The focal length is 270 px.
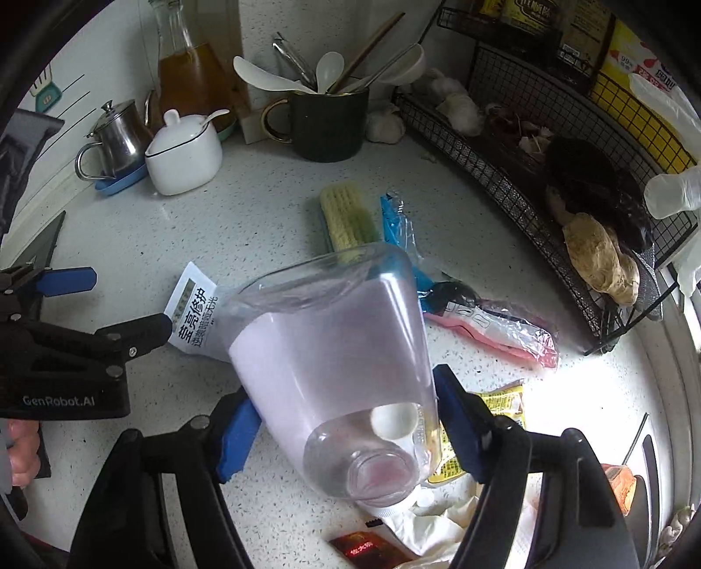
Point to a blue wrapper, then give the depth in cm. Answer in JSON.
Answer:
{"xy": [398, 236], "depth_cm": 20.7}

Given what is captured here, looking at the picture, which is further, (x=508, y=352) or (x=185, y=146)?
(x=185, y=146)

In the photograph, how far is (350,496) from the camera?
3.41 inches

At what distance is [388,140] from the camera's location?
29.9 centimetres

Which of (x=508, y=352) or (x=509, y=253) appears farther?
(x=509, y=253)

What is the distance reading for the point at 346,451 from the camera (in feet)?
0.28

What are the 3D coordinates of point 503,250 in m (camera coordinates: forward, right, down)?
(0.232, 0.149, -0.047)

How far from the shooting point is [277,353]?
3.36 inches

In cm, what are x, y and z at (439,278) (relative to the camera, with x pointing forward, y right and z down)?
(20.8, 6.9, -1.6)

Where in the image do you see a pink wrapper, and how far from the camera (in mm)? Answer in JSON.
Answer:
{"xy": [500, 332], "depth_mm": 172}

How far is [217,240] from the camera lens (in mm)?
208

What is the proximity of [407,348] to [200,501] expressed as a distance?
77 millimetres

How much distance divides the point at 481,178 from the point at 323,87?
200mm

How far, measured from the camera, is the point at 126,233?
20.7 centimetres

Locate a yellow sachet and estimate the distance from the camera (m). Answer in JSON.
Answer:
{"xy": [503, 402], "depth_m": 0.160}

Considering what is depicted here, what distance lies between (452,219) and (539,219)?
89 mm

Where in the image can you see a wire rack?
(509, 191)

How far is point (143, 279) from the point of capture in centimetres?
18.5

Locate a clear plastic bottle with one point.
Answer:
(337, 363)

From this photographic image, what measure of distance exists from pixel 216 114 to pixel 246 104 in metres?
0.06

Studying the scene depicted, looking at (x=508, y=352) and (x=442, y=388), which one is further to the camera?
(x=508, y=352)

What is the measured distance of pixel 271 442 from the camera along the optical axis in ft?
0.47
